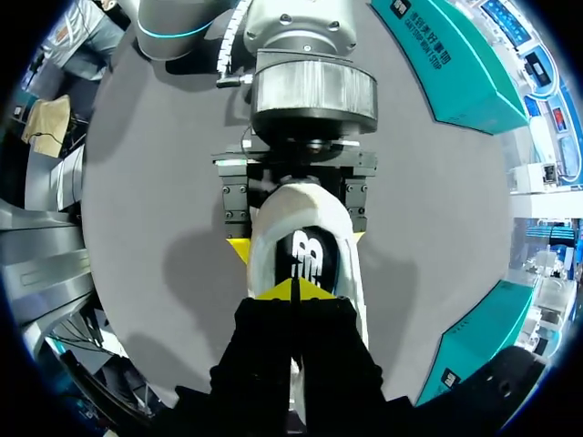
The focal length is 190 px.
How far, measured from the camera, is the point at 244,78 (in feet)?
0.407

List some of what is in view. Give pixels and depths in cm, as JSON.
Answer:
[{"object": "dark insole", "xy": [312, 255], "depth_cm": 16.3}]

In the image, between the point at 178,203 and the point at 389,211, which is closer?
the point at 178,203

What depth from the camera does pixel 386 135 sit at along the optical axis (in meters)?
0.227

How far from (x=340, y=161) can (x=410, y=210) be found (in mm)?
154

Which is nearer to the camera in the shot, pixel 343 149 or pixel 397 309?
pixel 343 149

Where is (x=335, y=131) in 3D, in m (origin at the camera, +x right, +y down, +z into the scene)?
(0.019, -0.037, 0.084)

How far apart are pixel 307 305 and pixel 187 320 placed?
204 millimetres

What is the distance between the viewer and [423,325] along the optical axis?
233 millimetres

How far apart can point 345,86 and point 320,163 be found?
2.99 inches

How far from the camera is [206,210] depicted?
0.648 feet

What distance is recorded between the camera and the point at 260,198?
0.200 m

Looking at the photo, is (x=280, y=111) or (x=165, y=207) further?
(x=165, y=207)

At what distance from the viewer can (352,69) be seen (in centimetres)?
6.5

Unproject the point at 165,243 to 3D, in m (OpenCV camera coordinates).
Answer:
(-0.155, 0.039, 0.190)

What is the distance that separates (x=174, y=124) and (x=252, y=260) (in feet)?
0.664

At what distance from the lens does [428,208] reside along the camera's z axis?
0.767ft

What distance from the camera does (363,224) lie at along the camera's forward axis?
16.7 centimetres
